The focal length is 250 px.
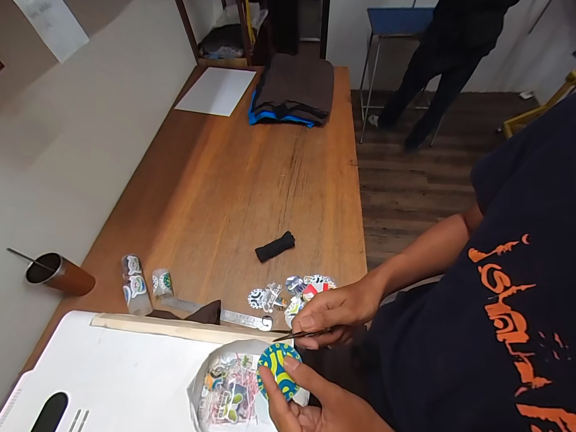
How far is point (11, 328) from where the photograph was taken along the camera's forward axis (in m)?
0.642

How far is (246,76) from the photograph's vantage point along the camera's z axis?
1418mm

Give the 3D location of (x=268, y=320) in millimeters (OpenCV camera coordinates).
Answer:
(-53, 288, 693)

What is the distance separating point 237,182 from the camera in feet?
3.110

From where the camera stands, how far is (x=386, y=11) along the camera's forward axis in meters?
1.809

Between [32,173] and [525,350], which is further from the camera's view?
[32,173]

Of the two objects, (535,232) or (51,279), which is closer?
(535,232)

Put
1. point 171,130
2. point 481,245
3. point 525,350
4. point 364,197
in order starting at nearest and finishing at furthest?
point 525,350 → point 481,245 → point 171,130 → point 364,197

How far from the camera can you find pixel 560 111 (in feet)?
0.781

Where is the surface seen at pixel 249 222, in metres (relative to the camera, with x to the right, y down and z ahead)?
(-0.135, 0.021, 0.872)

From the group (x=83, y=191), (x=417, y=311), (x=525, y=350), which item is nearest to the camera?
(x=525, y=350)

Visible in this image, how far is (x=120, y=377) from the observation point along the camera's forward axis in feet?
1.605

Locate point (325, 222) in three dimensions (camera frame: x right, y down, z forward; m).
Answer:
(0.129, 0.024, 0.866)

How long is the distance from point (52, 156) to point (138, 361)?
52.3 centimetres

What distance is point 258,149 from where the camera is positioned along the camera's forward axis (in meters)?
1.074

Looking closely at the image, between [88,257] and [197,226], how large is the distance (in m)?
0.321

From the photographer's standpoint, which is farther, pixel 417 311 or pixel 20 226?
pixel 20 226

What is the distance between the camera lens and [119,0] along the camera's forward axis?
1.078 meters

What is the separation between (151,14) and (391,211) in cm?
179.3

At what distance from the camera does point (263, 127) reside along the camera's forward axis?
3.797 feet

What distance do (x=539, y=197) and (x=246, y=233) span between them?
0.725 m

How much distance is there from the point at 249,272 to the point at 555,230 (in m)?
0.674

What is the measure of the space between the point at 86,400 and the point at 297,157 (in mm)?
921
